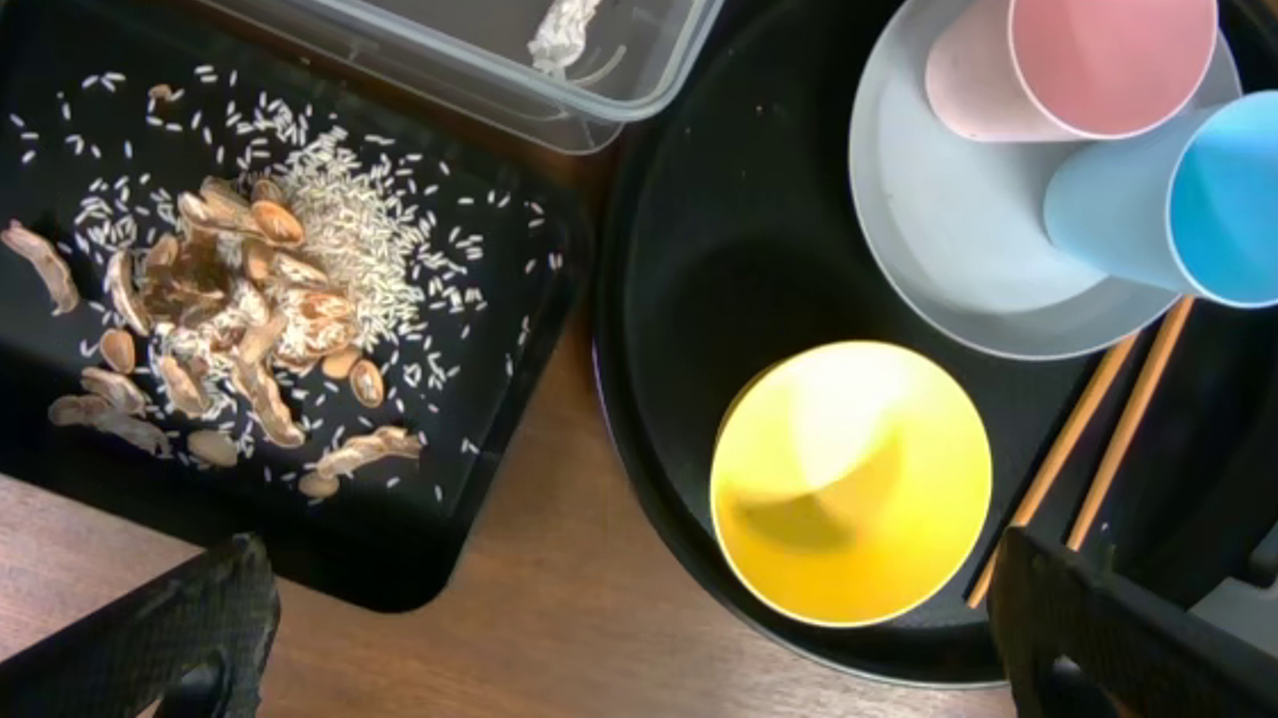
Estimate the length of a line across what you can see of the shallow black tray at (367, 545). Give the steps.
Physical size ~ 19.4 cm
Opposite edges: (74, 496), (267, 56)
Size in pixels = sqrt((267 - 74)**2 + (496 - 56)**2) = 480 px
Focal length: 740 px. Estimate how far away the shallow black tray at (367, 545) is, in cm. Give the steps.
Depth = focal length * physical size / size in pixels = 740 * 19.4 / 480 = 29.9 cm
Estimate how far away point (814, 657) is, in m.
0.341
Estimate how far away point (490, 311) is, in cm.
32.4
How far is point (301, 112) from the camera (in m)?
0.306
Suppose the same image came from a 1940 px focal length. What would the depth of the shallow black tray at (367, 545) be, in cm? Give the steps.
Depth = focal length * physical size / size in pixels = 1940 * 19.4 / 480 = 78.4 cm
